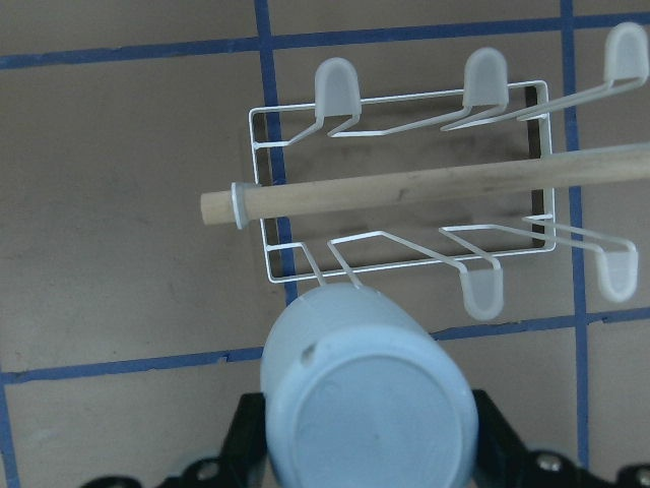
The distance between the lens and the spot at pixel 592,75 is 37.4 centimetres.
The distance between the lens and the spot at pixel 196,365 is 38.0 centimetres.
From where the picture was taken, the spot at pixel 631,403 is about 40.7 centimetres away.
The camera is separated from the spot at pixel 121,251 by 36.7 centimetres.
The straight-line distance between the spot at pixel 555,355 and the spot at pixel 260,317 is 24.9 centimetres.
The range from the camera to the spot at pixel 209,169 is 36.4 centimetres.
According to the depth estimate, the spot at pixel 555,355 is 39.8 centimetres from the camera.
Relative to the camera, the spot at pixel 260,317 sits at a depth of 37.9 centimetres.
